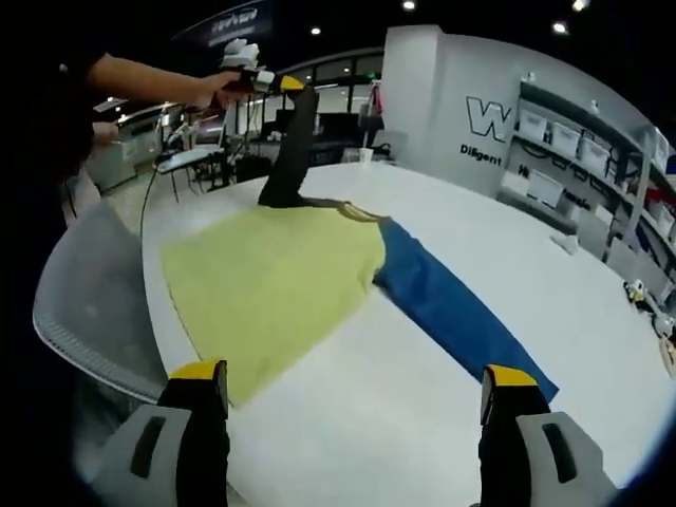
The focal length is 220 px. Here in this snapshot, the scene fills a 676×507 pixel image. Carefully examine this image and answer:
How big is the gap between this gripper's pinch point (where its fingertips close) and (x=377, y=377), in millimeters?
89

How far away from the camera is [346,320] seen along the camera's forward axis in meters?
0.254

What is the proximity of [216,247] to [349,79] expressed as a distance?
421.1 centimetres

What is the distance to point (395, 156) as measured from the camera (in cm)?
218.5

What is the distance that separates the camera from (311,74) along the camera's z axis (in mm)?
3339

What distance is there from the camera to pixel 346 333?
239 millimetres

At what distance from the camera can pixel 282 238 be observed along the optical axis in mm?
393

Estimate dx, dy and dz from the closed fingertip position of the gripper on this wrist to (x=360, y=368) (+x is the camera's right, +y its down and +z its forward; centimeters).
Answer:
(-0.1, 4.7, 7.6)

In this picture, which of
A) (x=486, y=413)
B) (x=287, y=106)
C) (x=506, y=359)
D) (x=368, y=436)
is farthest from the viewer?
(x=287, y=106)

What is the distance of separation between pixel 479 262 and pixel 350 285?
0.267 m

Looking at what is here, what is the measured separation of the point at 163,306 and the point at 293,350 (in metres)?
0.206

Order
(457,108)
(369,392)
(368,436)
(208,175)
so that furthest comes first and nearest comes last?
(208,175)
(457,108)
(369,392)
(368,436)

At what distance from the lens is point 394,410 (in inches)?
6.59

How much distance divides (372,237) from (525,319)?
1.018ft

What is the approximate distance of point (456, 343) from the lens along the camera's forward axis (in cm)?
23.2

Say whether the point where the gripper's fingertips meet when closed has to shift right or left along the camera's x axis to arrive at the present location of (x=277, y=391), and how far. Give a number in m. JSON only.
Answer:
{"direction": "left", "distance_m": 0.078}

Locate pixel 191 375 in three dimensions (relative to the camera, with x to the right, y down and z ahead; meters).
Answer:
(-0.073, 0.052, 0.074)

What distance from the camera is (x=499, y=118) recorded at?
168.0cm

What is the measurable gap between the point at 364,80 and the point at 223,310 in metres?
4.126

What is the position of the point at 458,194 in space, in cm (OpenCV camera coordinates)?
(44.5, -28.4, 81.1)

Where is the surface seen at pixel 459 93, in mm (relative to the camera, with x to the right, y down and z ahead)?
(1276, -1991, 1804)

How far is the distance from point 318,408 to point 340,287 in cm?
16.3

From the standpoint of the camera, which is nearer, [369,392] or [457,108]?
[369,392]

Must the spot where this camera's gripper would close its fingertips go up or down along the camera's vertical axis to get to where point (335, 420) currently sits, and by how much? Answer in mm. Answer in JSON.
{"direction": "down", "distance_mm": 79}

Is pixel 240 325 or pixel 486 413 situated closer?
pixel 486 413

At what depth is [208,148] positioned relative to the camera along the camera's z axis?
672mm
